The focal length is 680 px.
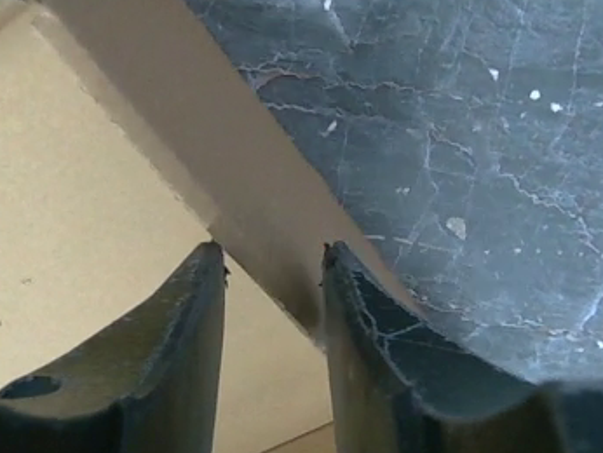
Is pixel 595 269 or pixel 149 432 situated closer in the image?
pixel 149 432

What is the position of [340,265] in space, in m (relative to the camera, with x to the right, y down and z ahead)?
(0.007, 0.007, 0.128)

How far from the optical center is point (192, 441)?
0.10 metres

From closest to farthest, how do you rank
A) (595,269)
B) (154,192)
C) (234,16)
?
(234,16), (154,192), (595,269)

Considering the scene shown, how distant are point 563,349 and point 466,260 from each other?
0.183ft

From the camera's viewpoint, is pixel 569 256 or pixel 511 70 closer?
pixel 511 70

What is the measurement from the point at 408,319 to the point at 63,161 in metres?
0.13

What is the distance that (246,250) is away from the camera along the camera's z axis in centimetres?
14.1

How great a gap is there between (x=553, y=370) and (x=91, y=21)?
0.20 m

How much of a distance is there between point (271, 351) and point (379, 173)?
0.08 m

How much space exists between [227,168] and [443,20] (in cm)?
7.0

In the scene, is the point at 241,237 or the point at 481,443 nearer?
the point at 481,443

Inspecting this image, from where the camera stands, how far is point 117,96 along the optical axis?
120mm

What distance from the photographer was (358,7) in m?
0.17

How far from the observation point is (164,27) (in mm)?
149

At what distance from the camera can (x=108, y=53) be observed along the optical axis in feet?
0.40

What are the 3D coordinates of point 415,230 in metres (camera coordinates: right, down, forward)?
(0.035, 0.001, 0.211)

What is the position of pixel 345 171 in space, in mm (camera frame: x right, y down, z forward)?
(13, -16, 198)

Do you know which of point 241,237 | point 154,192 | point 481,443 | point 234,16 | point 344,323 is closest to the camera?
point 481,443

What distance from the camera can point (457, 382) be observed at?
7.7 cm

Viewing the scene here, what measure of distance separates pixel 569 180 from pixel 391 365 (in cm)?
13.9

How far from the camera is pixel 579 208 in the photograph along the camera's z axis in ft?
0.68

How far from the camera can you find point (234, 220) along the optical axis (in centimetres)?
14.0
